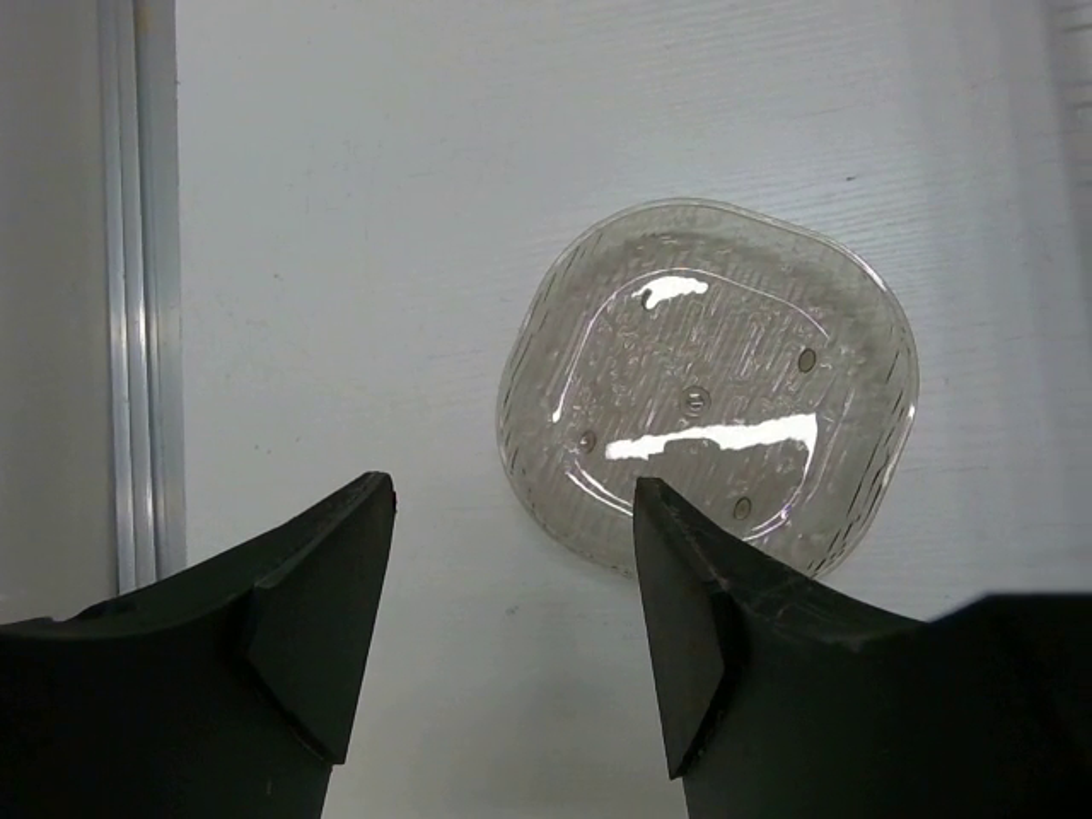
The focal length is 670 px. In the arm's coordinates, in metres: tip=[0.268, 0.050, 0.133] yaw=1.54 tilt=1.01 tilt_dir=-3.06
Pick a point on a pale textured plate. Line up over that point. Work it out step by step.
Pale textured plate: at (707, 348)
Going straight down, the gripper lands at: (577, 492)
Error right in the picture ~ 0.051 m
Error up in the picture ~ 0.057 m
Picture right, in the arm's axes = (cos(yaw), sin(yaw)) = (cos(1.54), sin(1.54)) = (0.031, 1.000)
Picture up, in the arm's axes = (-sin(yaw), cos(yaw)) = (-1.000, 0.031)
Move = error right * picture right + error up * picture up = 0.051 * (0.031, 1.000) + 0.057 * (-1.000, 0.031) = (-0.055, 0.053) m
New position = tip + move = (0.268, 0.050) + (-0.055, 0.053) = (0.213, 0.103) m
Length of the move = sqrt((-0.055)**2 + 0.053**2) = 0.076 m
Already lined up (within 0.02 m)? 0.076 >= 0.02, so no
